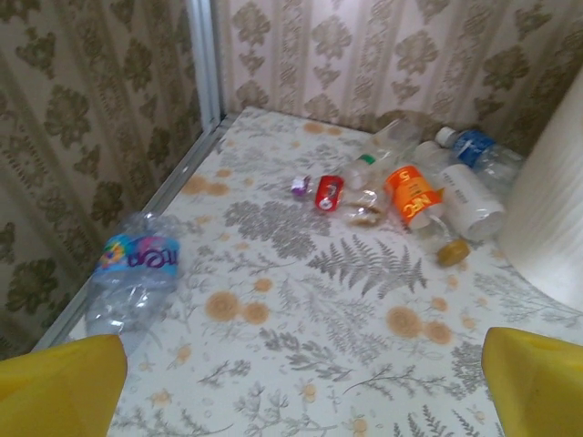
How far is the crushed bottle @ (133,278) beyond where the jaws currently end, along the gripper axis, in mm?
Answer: Around 253 millimeters to go.
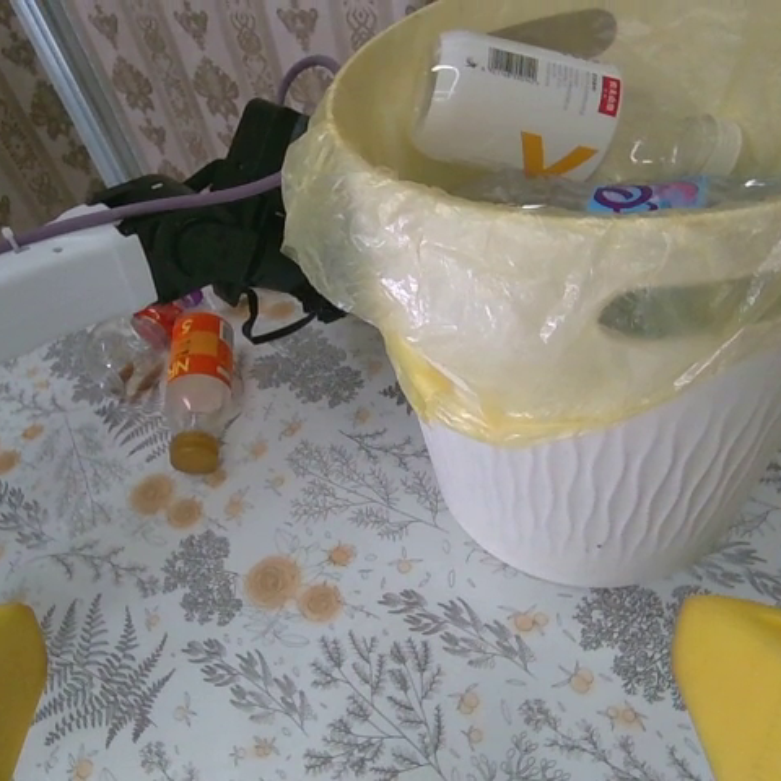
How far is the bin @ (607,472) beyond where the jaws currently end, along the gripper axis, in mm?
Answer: Around 188 millimeters to go.
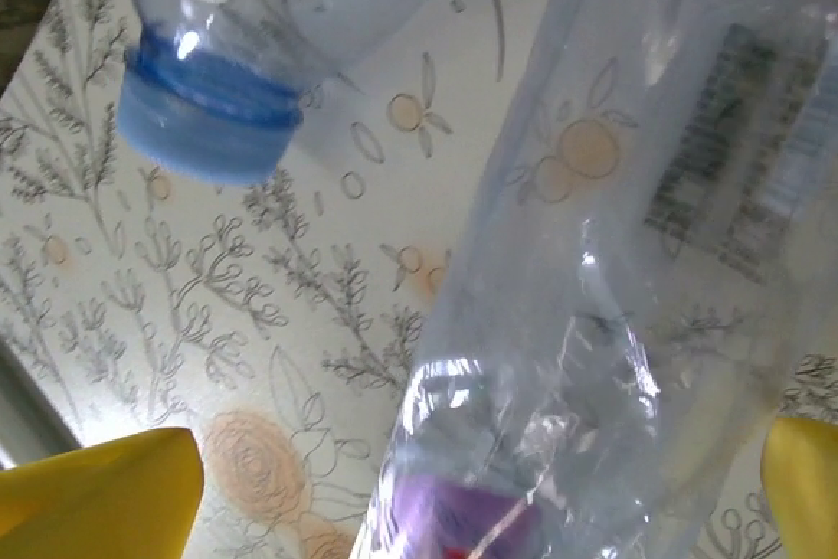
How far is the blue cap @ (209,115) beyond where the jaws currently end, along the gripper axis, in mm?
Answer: Around 33 millimeters to go.
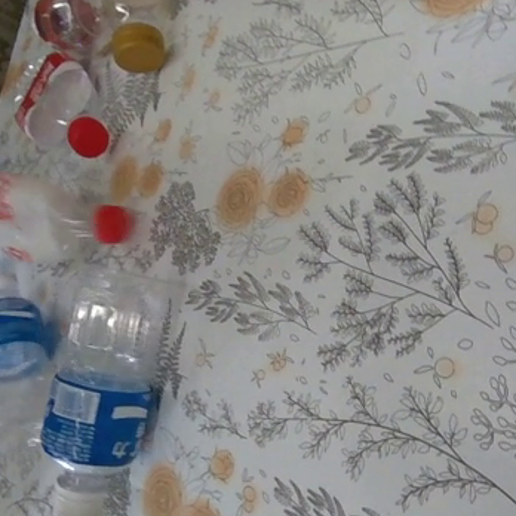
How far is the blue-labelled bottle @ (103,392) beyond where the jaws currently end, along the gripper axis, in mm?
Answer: Around 217 millimeters to go.
